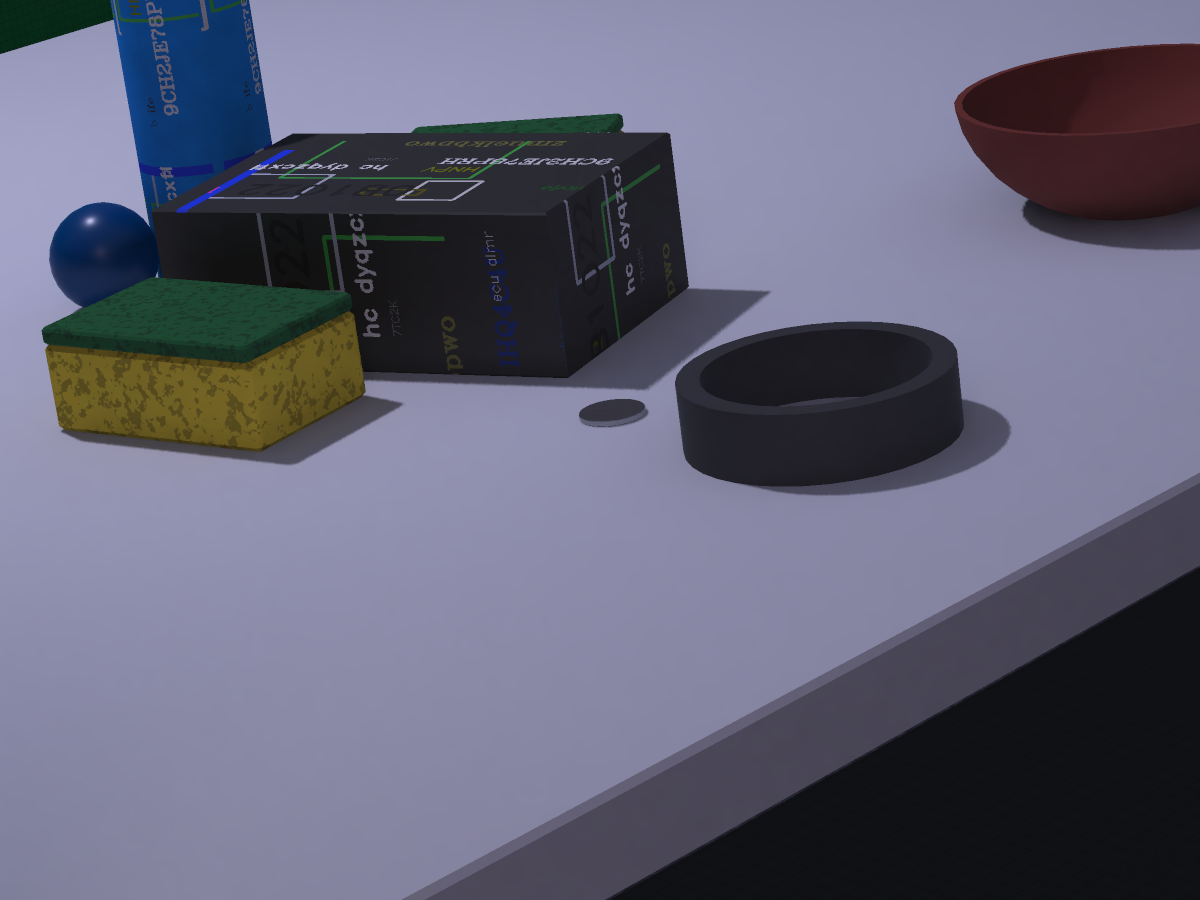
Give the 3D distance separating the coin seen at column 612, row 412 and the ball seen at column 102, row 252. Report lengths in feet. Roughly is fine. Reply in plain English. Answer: It's about 1 ft.
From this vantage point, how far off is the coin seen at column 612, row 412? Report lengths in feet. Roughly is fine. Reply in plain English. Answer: About 4 ft from the camera.
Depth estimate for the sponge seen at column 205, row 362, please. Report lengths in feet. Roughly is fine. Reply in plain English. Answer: The camera is 4 ft from the sponge seen at column 205, row 362.
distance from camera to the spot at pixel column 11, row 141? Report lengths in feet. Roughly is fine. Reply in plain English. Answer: That's 6 ft.
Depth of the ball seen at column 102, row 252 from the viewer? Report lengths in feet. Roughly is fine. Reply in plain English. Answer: Somewhere near 5 ft.
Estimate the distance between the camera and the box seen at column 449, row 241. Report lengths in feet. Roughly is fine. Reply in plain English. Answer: I'd estimate 4 ft.
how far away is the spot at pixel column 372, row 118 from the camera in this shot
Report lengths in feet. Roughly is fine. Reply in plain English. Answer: It's roughly 5 ft from the lens.
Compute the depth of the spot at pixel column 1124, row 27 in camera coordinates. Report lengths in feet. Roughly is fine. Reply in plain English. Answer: That's 5 ft.
